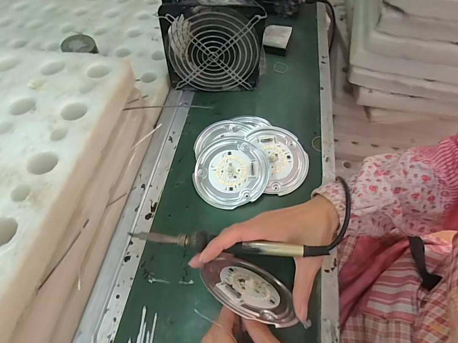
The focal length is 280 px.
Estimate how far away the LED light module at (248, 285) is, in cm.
28.6
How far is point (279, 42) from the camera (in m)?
0.54
